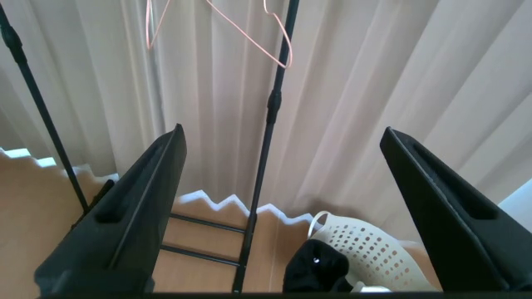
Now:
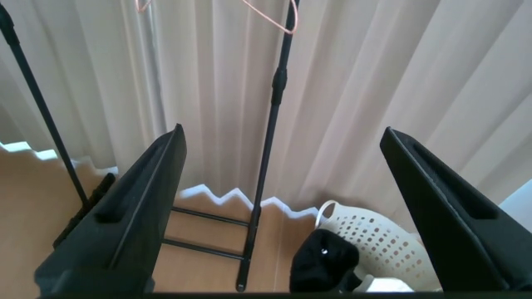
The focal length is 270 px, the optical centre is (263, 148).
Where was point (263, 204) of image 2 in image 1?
[258, 211]
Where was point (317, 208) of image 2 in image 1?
[312, 216]
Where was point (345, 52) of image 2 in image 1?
[337, 72]
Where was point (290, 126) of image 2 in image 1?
[285, 138]
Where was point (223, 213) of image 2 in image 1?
[220, 220]
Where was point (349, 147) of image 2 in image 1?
[342, 158]
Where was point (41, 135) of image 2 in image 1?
[40, 143]
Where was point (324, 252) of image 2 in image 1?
[316, 260]
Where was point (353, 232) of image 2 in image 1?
[345, 241]
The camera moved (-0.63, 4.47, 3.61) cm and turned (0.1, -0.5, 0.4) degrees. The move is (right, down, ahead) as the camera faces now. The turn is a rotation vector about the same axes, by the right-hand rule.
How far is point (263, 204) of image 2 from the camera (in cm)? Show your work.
Match in image 1: (258, 211)
Lens distortion: small
With the camera's turn undone = (258, 211) rotated by (-0.1, 0.5, -0.4) degrees = (261, 212)
Parallax in y = 212 − 204 = 8 px, too small to triangulate
Depth by eye ≈ 134.7 cm
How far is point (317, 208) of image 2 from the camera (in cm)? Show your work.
Match in image 1: (312, 216)
Lens distortion: small
With the camera's turn undone = (312, 216) rotated by (-0.1, 0.5, -0.4) degrees = (315, 216)
Parallax in y = 216 − 208 = 8 px, too small to triangulate
Depth by eye ≈ 132.2 cm
